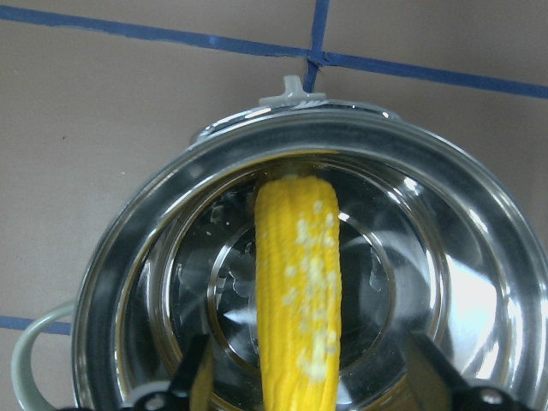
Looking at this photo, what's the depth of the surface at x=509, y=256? 20.0 centimetres.
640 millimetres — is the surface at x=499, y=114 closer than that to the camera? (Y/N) Y.
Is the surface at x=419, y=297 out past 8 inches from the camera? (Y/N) Y.
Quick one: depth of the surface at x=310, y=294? 22.7 centimetres.
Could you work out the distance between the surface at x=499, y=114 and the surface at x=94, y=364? 33.2 centimetres.
